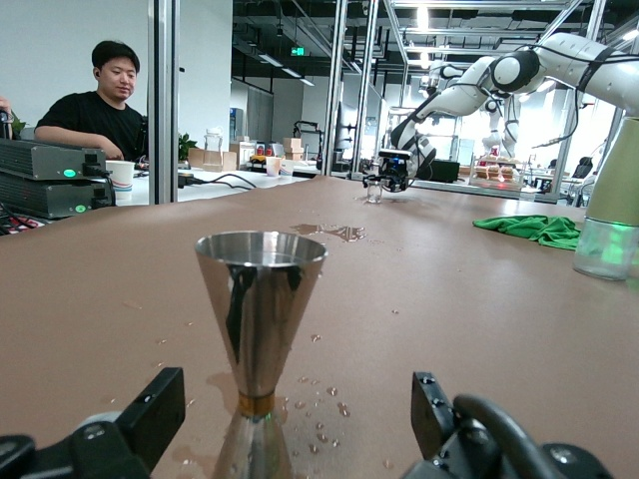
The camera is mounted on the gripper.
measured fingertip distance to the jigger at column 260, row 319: 2.1 in
